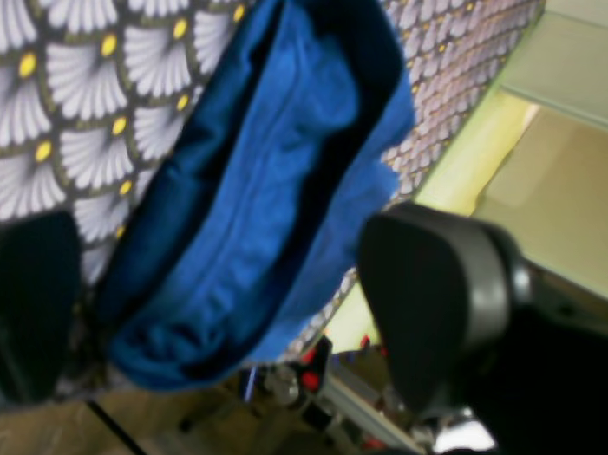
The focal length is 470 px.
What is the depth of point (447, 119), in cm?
51.0
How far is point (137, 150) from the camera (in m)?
0.179
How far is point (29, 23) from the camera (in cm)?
12.6
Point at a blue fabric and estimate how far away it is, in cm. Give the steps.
Position in the image: (233, 257)
Edges: (159, 389), (377, 1)
Size in the image = √((377 - 159)² + (389 - 1)²) = 445 px
True size ≈ 19.3 cm
Distance = focal length × true size / size in the image = 470 × 19.3 / 445 = 20.4 cm
